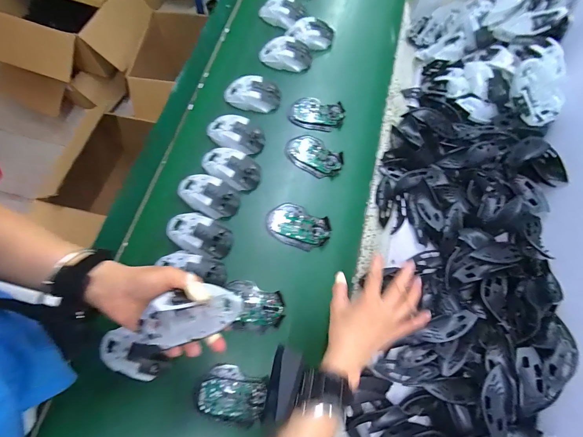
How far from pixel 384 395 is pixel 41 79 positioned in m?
2.075

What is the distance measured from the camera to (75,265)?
30.5 centimetres

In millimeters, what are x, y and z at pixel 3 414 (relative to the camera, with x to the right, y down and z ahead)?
(-227, 155, 219)

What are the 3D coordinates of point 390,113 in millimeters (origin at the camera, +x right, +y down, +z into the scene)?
(215, -228, 603)

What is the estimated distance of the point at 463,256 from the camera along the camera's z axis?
0.472 m

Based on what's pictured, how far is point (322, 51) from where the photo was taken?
658 mm

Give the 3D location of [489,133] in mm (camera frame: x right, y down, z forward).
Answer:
(362, -156, 509)

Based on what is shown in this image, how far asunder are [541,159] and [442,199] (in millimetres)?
199

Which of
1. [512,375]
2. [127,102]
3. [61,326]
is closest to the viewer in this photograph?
[512,375]

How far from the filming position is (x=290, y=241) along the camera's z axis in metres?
0.502

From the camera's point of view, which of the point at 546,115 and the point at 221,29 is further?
the point at 221,29

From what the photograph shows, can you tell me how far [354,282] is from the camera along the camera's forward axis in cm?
48.7

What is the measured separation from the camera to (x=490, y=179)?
49.0 cm

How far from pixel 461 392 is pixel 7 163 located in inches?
79.89

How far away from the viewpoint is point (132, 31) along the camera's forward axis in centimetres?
104.8

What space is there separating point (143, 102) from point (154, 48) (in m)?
0.258

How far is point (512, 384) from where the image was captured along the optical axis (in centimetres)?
39.2

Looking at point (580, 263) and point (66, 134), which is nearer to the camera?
point (580, 263)

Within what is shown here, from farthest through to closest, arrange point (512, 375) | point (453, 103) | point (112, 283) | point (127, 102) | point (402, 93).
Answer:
point (127, 102)
point (402, 93)
point (453, 103)
point (512, 375)
point (112, 283)

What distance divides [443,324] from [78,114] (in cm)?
174.0

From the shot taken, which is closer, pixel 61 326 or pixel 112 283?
pixel 112 283

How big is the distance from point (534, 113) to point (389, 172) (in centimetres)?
26.8

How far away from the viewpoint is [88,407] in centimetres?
45.6
